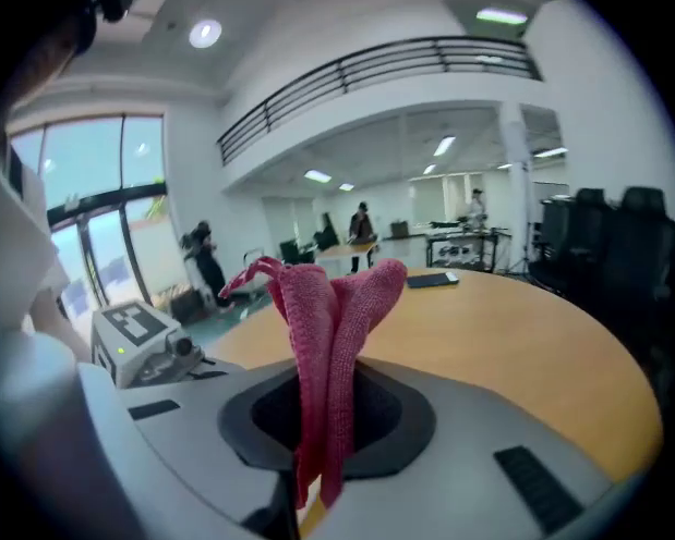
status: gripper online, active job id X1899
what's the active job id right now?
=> The active job id is X1899.
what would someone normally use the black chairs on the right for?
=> They're normally used for sitting on.
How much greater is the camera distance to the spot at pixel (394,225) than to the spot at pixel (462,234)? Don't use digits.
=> Ten feet
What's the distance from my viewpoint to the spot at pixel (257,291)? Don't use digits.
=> Ten feet
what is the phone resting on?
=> the round wooden table
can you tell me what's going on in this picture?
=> A gripper is holding a pinkish-red cloth by a round wooden table in a bright, open office with a few people in the background.
